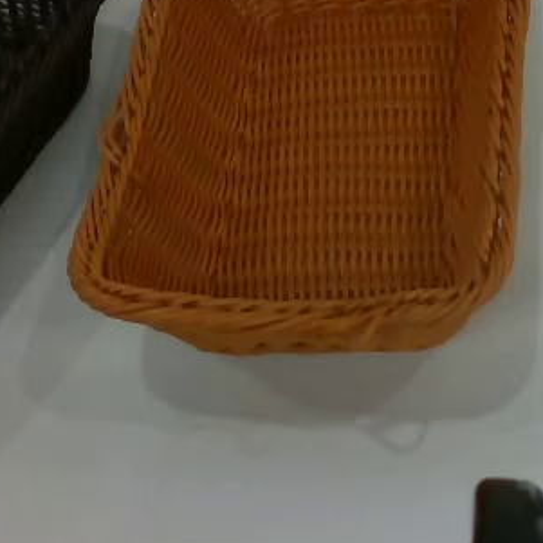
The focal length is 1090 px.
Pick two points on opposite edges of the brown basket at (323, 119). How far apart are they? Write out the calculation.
Real span ≈ 18.4 cm
Edges: (123, 86), (521, 111)
Span in the image = √((521 − 123)² + (111 − 86)²) = 399 px
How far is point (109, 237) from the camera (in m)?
0.469
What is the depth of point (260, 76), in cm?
60.8
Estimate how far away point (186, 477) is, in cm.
49.8
